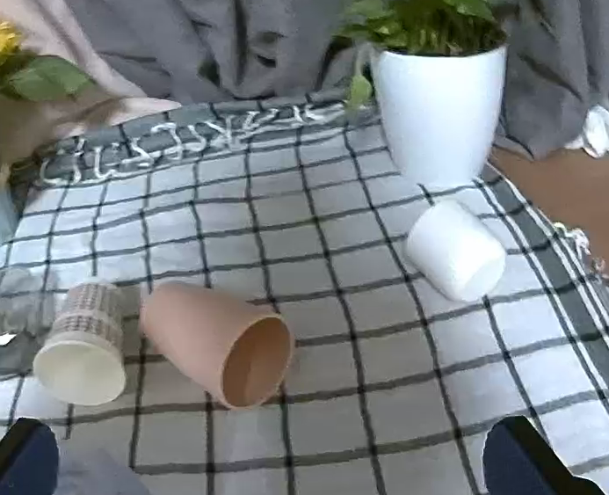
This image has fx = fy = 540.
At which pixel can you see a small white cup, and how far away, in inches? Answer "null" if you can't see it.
455,251, 16.4 inches
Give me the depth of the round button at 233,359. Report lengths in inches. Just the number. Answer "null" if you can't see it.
null
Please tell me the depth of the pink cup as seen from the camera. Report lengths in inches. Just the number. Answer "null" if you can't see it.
13.9
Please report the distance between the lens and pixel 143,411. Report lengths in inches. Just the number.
15.6
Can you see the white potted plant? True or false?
True.
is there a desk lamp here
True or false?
False.
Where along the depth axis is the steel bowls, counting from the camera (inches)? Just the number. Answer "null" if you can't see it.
null
